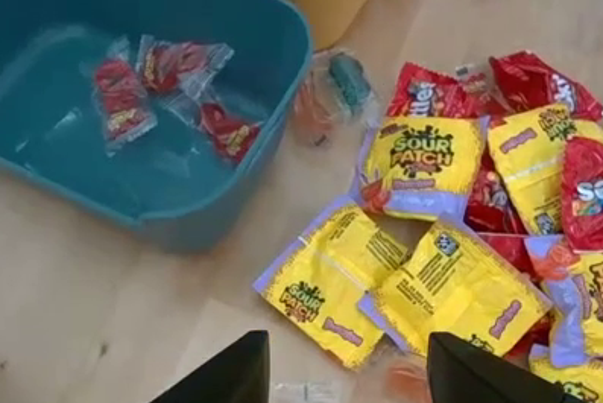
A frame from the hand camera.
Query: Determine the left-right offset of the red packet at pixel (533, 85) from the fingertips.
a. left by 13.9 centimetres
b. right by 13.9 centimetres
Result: b. right by 13.9 centimetres
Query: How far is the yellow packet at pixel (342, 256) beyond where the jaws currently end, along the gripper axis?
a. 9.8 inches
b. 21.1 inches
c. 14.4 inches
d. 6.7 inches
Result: d. 6.7 inches
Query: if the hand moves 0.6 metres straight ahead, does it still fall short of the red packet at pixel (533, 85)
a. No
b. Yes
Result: a. No
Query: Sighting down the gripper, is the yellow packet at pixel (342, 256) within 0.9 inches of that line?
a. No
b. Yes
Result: a. No
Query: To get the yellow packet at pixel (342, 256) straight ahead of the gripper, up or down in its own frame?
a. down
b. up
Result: a. down
